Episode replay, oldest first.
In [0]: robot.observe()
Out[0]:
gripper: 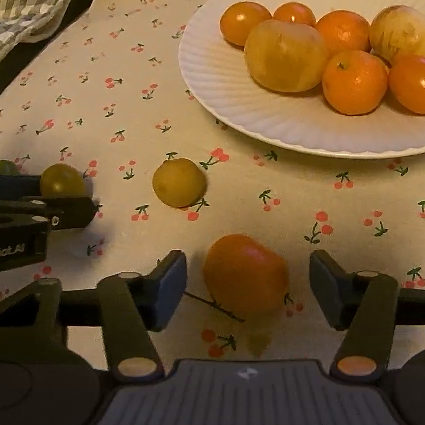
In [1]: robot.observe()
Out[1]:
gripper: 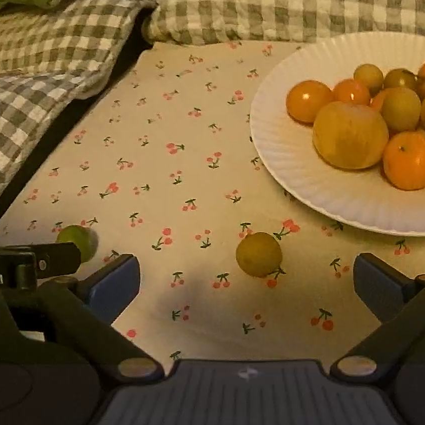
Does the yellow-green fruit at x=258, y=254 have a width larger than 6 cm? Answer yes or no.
no
